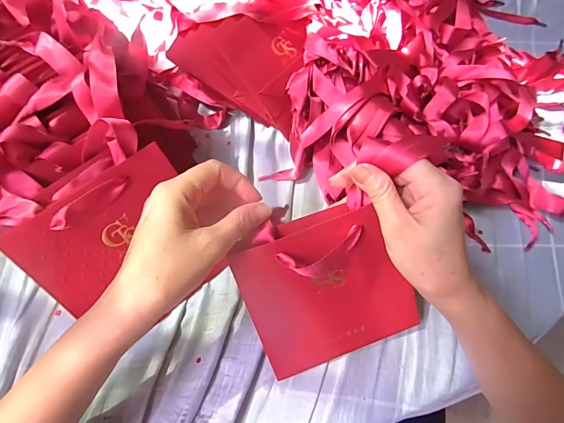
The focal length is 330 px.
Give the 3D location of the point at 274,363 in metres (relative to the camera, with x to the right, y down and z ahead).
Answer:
(-0.007, 0.132, 0.290)

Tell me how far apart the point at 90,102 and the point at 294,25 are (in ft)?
0.825

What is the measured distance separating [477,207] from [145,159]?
349 mm

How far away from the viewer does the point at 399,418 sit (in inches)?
11.35

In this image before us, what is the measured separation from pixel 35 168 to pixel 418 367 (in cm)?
37.8

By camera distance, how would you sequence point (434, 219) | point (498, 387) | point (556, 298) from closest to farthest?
point (434, 219), point (498, 387), point (556, 298)

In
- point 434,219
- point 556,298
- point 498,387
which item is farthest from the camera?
point 556,298

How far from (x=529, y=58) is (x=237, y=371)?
1.825 ft

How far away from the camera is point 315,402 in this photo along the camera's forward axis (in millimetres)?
290

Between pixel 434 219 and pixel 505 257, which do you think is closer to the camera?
pixel 434 219

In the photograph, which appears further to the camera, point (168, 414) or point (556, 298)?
point (556, 298)

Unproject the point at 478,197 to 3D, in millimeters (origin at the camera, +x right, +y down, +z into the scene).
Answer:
(208, -15, 353)

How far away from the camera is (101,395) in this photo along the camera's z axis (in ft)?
0.948

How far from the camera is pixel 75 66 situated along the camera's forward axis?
29.7 cm

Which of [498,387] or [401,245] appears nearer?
[401,245]

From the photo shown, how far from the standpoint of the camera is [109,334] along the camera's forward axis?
19.1 cm

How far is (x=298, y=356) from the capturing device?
11.53 inches

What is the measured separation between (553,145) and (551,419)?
268 mm

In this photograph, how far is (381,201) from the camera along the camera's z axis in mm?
233

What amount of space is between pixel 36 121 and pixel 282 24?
277mm

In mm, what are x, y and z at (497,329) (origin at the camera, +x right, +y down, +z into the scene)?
(153, 84, 236)

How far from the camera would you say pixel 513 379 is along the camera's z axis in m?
0.262

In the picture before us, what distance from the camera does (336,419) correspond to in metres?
0.285
